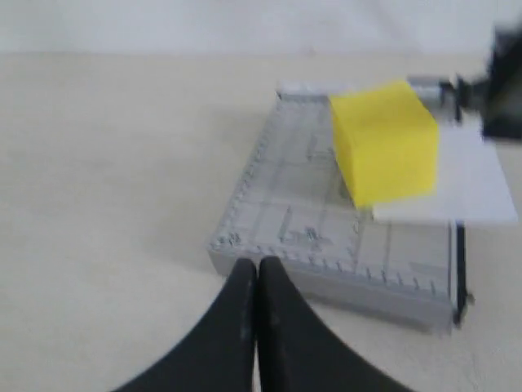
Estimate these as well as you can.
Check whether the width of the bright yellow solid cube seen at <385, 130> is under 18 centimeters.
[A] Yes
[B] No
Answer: A
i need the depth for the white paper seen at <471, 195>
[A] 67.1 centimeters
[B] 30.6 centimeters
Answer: B
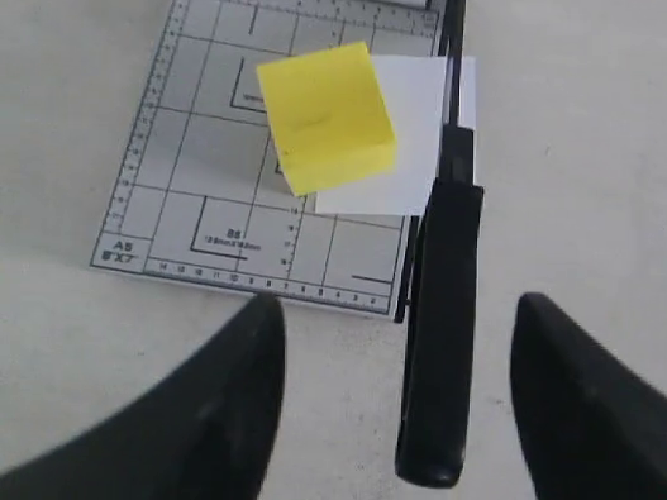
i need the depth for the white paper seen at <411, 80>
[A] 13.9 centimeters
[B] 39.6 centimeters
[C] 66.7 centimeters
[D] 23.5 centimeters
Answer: B
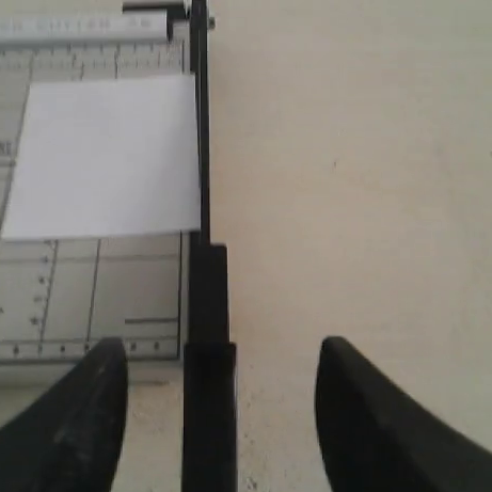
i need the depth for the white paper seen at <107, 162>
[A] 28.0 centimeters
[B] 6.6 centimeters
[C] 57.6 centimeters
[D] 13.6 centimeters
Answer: A
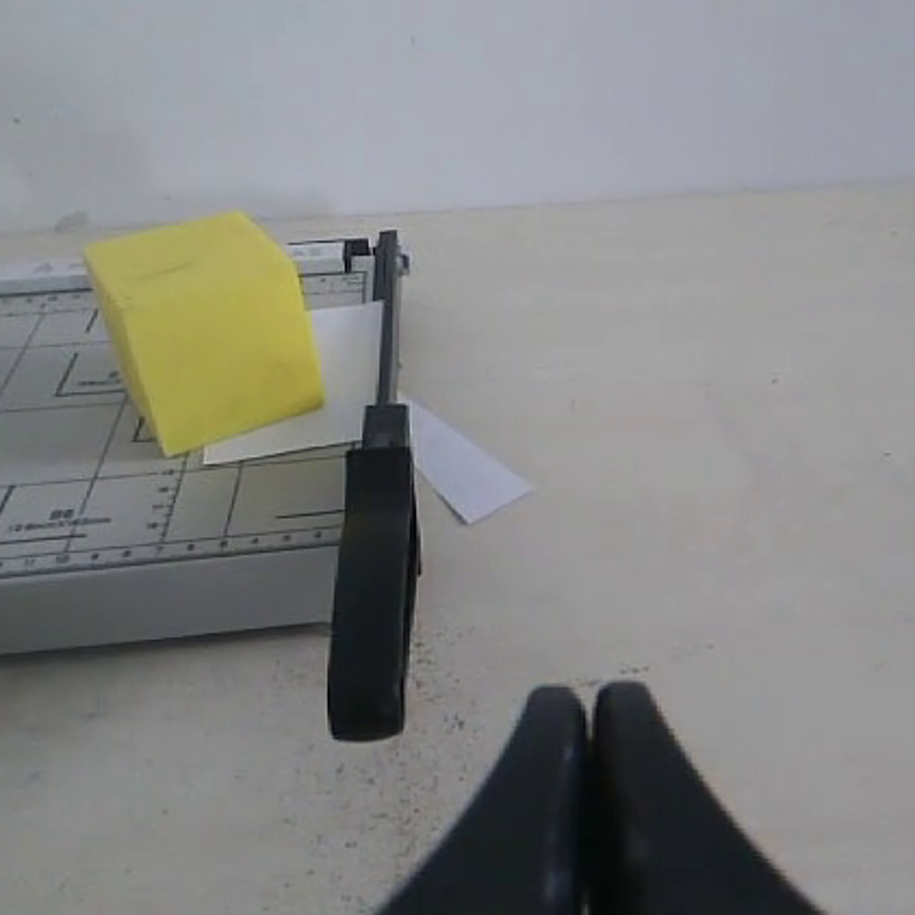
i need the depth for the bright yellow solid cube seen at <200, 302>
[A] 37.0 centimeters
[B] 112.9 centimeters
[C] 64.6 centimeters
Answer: A
